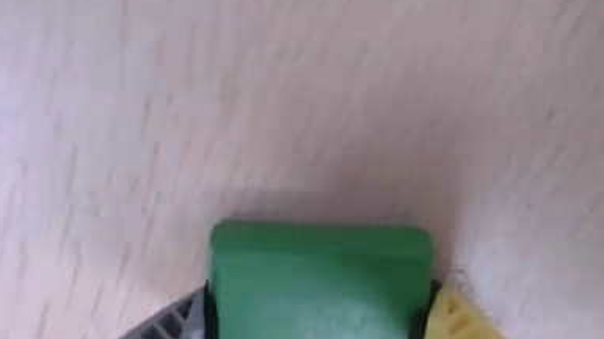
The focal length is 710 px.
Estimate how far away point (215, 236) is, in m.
0.113
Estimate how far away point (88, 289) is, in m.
0.113
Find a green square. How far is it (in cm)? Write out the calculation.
Location: (317, 303)
Edge pixels: (219, 320), (410, 326)
Apparent size = √((410 - 219)² + (326 - 320)²) = 191 px
Actual size ≈ 3.1 cm
Distance = focal length × actual size / apparent size = 710 × 3.1 / 191 = 11.5 cm
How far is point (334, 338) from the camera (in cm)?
11.8
